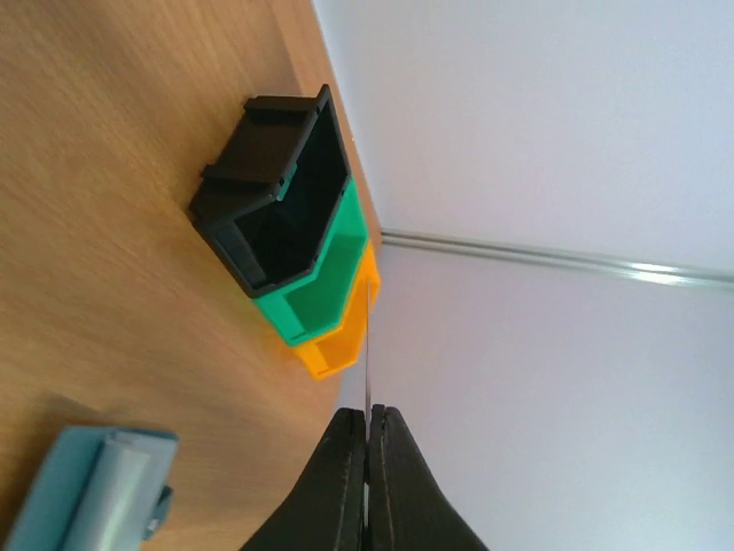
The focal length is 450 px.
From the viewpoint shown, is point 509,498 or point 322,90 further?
point 509,498

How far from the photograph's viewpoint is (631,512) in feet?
2.305

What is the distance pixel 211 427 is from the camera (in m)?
0.459

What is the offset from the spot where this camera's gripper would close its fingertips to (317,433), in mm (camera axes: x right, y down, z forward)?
(-80, 243, 674)

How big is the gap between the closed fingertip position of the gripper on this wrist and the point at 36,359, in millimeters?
266

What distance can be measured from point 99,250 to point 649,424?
33.51 inches

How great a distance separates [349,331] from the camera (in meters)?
0.671

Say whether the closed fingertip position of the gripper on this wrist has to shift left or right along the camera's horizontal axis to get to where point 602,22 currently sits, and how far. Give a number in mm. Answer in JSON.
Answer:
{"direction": "right", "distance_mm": 263}

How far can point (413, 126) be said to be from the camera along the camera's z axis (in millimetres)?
710

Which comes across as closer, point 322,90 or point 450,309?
point 322,90

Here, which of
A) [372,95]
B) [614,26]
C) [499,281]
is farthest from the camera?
[499,281]

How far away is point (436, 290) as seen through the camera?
947mm

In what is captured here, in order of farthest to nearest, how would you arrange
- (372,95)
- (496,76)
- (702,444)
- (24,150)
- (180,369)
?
1. (702,444)
2. (372,95)
3. (496,76)
4. (180,369)
5. (24,150)

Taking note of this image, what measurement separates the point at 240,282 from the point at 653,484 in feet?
2.394

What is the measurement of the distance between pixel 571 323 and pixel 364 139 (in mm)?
524

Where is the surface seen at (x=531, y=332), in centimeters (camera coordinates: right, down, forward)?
(32.6, 11.6, 86.8)

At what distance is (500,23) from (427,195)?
37.1 cm

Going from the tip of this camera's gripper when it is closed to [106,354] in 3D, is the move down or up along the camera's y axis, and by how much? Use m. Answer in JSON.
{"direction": "down", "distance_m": 0.025}

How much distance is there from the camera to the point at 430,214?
91.3cm

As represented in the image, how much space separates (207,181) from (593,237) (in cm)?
72.1

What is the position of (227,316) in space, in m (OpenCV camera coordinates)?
(-0.139, 0.045, 0.460)

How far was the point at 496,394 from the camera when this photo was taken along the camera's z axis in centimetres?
82.8

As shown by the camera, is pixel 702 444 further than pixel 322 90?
Yes

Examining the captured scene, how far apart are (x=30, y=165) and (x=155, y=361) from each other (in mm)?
179

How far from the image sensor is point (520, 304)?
898 mm

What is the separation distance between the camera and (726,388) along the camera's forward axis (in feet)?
2.494

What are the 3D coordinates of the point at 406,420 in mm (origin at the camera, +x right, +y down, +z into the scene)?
(80, 276, 833)
